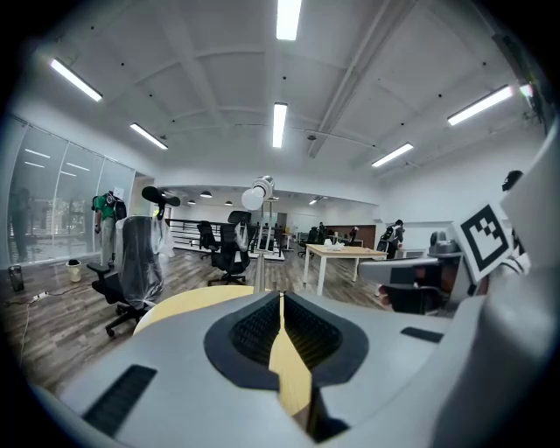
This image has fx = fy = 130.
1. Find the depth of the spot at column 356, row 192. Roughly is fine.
4.0 metres.
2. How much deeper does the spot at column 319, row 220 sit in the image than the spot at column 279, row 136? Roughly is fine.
3.3 metres.
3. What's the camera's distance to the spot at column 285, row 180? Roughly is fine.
3.9 metres.
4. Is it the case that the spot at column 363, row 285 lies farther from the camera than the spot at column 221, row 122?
No.
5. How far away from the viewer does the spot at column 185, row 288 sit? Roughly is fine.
1.6 metres.
